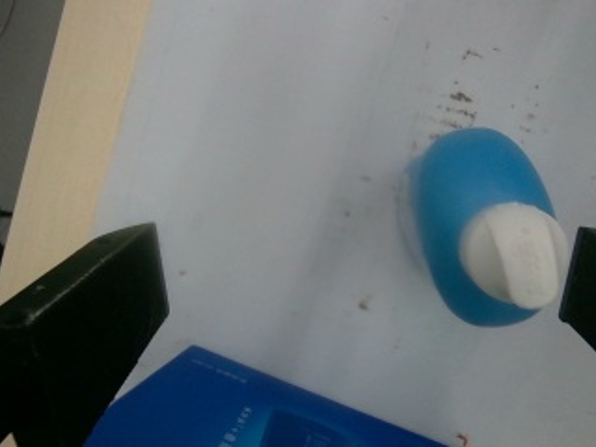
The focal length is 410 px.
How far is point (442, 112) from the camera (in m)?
0.314
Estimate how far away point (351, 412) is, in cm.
32.7
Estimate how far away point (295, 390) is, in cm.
33.2
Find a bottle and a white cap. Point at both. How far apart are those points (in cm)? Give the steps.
Bottle: pixel (485, 237), depth ≈ 13.3 cm
White cap: pixel (513, 244), depth ≈ 12.6 cm
Offset in the image plane ≈ 0.7 cm
Depth offset = 13.3 − 12.6 = 0.7 cm
Total distance = √(offset in the image plane² + depth offset²) = √(0.7² + 0.7²) = 1.0 cm
